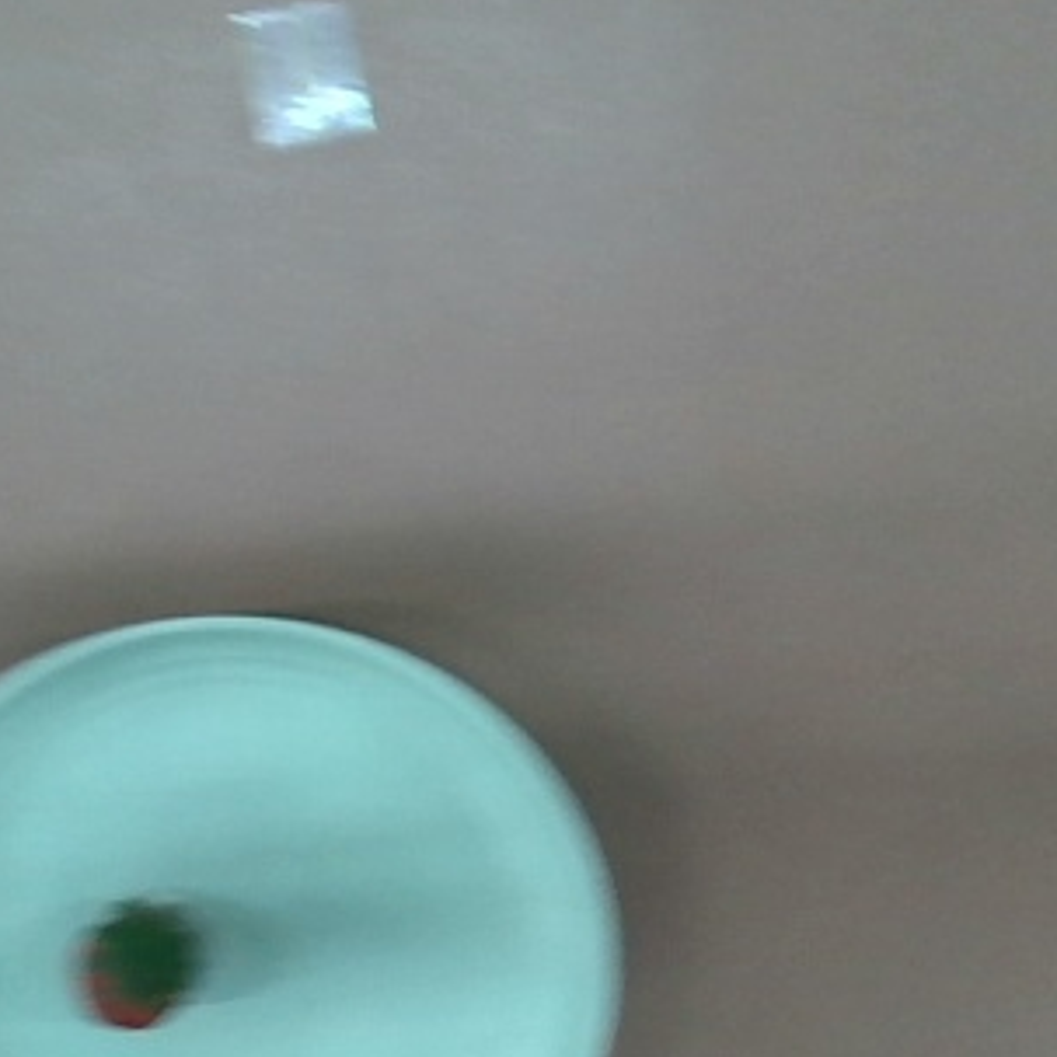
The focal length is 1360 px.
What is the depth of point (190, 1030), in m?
0.369
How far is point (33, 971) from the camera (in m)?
0.360
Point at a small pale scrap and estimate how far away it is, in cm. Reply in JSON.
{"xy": [305, 61], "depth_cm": 31.6}
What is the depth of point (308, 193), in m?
0.323
